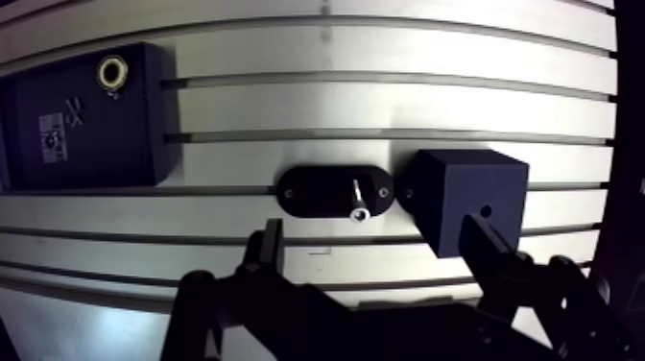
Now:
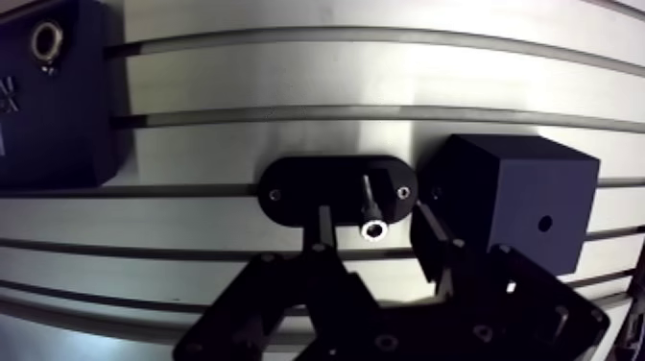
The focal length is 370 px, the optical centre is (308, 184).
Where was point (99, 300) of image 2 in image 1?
[141, 282]
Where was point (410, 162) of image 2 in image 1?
[388, 170]
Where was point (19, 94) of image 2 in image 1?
[85, 111]
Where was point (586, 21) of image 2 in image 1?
[533, 57]
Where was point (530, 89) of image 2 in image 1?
[483, 114]
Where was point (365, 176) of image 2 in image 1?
[354, 180]
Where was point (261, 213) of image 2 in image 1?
[279, 208]
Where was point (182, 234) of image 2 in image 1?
[217, 225]
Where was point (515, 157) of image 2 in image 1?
[458, 163]
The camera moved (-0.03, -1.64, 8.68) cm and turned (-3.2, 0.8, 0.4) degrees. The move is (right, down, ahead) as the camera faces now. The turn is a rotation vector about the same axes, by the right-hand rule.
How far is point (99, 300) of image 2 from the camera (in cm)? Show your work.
Same point in image 1: (141, 282)
Lens distortion: too large to triangulate
Depth ≈ 27.9 cm
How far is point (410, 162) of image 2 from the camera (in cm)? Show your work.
Same point in image 1: (388, 170)
Lens distortion: small
Without the rotation = (388, 170) rotated by (3.2, -0.8, -0.4) degrees = (383, 149)
Parallax in x = 383 - 410 = -27 px
Pixels from centre = 383 - 308 = 75 px
Depth = (focal length * move right - pixels from centre * move ahead) / parallax = (370 * (-0.03) - 75 * 8.68) / (-27) = (-11.1 - 651) / (-27) = -662.1 / (-27) = 24.5 cm
